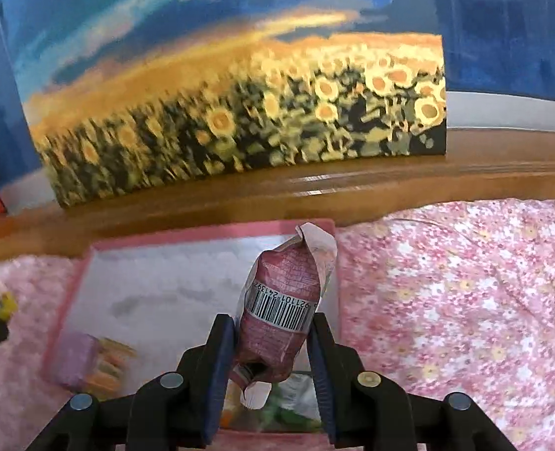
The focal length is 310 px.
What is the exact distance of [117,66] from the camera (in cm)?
25.4

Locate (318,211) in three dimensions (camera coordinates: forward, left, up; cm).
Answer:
(28.4, -3.8, 1.3)

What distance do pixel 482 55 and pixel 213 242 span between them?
1.280 ft

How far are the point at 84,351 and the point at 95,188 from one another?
20.4 centimetres

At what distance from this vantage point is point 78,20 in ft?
0.73

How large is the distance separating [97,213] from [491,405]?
432mm

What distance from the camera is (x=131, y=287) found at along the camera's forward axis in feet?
0.96

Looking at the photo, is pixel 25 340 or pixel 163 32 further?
pixel 25 340

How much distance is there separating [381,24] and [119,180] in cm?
32.4

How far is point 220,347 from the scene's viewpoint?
0.290 feet

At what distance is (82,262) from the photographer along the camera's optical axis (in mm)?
298

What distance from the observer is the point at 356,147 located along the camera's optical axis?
0.913 feet

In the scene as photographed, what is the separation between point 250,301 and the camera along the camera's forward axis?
0.11 meters

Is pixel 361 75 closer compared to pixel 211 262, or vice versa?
pixel 361 75

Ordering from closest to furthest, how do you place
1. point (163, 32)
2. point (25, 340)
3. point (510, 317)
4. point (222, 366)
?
point (222, 366) → point (510, 317) → point (163, 32) → point (25, 340)

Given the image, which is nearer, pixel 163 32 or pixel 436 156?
pixel 163 32

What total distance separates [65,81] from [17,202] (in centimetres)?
37.1

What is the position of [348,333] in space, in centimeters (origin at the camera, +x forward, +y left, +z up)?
(22.4, -5.7, -8.4)

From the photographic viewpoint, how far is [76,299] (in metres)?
0.28

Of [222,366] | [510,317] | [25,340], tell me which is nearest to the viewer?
[222,366]

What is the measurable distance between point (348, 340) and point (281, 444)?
0.312 feet

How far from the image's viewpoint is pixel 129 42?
24.0 centimetres

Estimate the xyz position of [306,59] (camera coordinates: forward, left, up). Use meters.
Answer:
(0.240, -0.026, 0.147)
